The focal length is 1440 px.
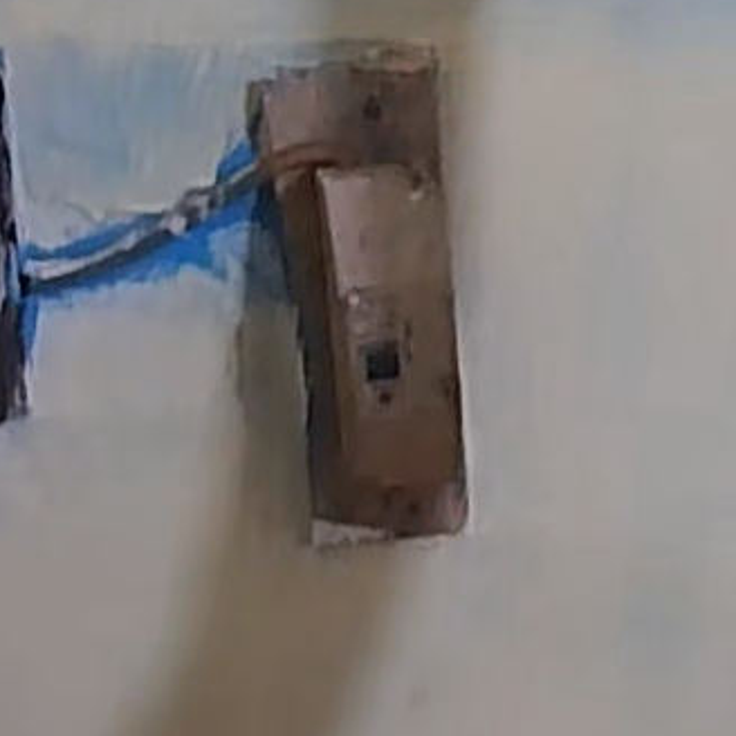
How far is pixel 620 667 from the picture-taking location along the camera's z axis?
625 mm

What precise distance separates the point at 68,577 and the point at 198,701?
3.03 inches

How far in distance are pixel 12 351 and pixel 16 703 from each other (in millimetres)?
156

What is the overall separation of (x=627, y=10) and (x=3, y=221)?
0.254m

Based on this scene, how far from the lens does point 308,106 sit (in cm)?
54.2

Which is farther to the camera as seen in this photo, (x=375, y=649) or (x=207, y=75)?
(x=375, y=649)

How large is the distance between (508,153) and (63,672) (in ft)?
0.925

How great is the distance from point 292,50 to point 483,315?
128 millimetres

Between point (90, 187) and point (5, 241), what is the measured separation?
0.130 ft

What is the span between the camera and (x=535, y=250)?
57.5 centimetres

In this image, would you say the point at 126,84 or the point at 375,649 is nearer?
the point at 126,84

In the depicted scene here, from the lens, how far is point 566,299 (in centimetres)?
58.0

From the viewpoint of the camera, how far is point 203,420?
585mm

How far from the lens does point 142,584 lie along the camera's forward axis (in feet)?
1.955

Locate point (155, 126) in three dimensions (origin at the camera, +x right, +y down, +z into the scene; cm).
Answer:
(-8.3, -9.4, 55.6)

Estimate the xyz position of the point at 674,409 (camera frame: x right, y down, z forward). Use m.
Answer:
(0.123, 0.017, 0.591)

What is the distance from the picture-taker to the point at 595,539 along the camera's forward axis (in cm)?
60.5

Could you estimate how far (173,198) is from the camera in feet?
1.843

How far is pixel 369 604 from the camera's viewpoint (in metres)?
0.608

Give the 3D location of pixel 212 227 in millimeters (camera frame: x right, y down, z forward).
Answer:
(-62, -56, 568)
